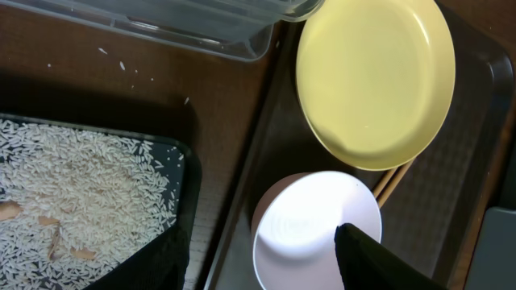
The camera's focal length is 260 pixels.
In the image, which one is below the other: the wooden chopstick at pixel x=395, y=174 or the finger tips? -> The finger tips.
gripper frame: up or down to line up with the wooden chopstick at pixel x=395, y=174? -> Down.
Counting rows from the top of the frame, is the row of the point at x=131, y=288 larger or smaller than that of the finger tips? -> Larger.
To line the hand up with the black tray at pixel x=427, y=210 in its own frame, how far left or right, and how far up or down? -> Right: 204 millimeters, down: 137 millimeters.
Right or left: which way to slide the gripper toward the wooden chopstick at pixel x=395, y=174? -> Right.
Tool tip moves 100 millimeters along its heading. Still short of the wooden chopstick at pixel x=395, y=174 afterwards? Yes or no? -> Yes.
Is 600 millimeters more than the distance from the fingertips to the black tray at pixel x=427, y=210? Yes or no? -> Yes.
